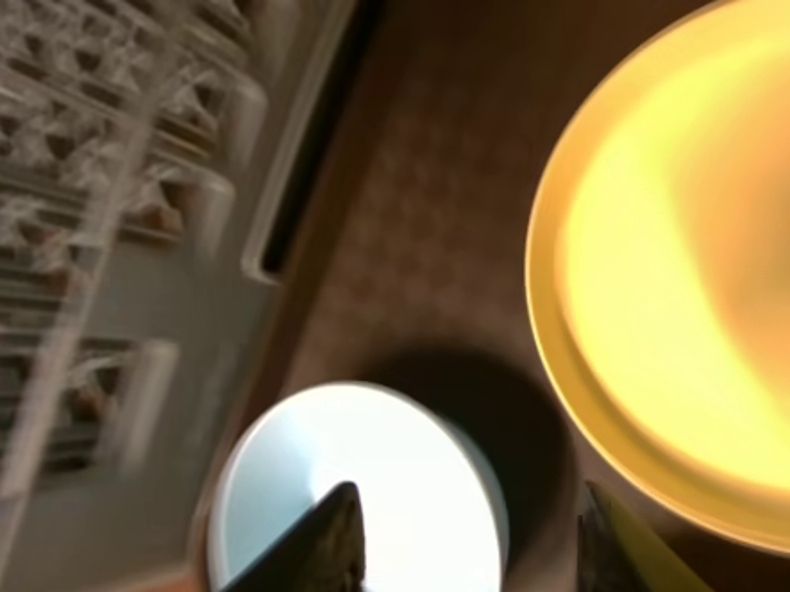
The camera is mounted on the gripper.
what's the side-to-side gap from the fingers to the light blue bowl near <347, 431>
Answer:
2.0 inches to the left
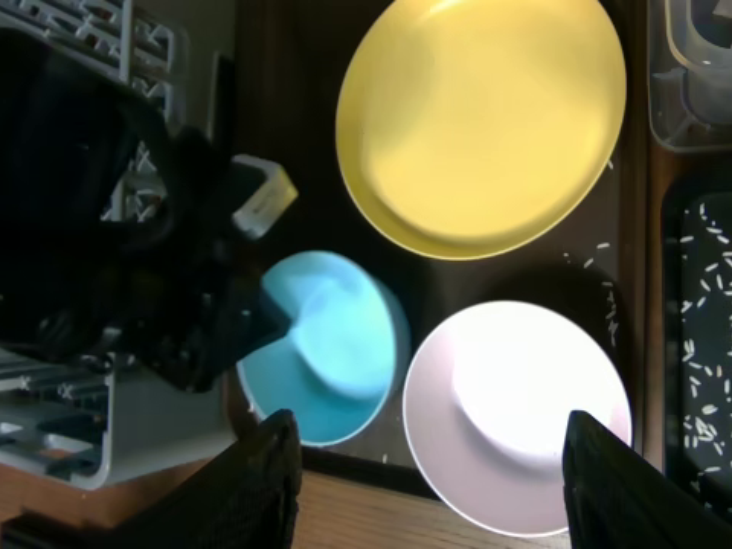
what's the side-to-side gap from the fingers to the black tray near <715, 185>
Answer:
6.0 inches to the right
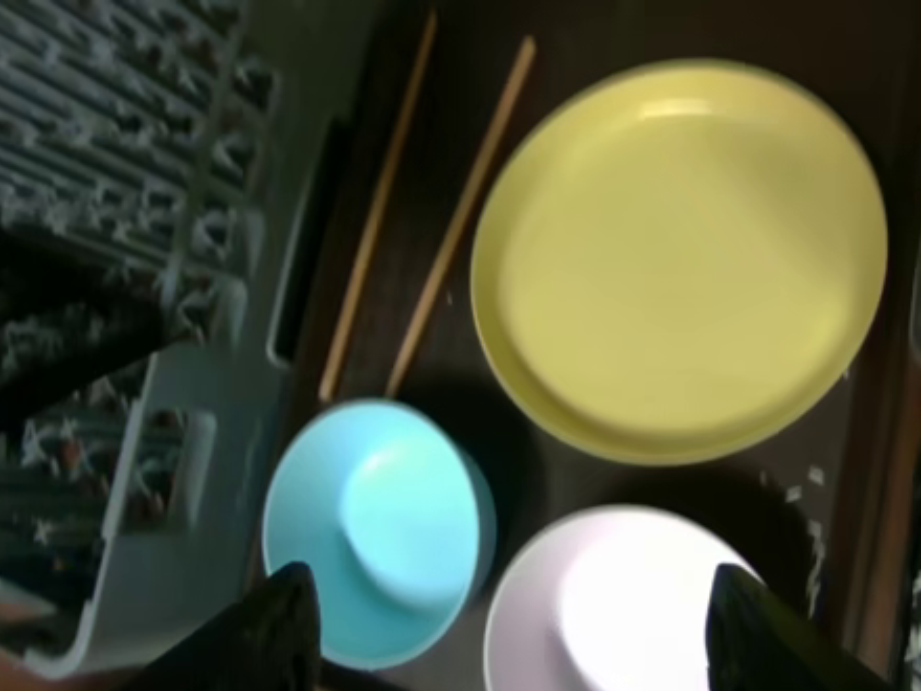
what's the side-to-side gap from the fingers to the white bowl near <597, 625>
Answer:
1.6 inches to the right
